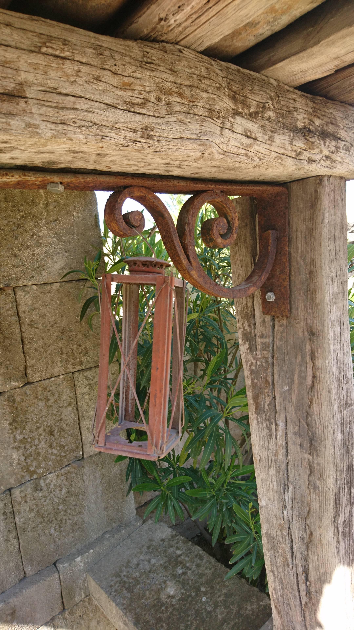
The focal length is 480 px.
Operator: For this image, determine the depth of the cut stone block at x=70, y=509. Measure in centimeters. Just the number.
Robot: 147.8
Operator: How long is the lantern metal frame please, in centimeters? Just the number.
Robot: 39.4
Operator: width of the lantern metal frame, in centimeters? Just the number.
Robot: 16.2
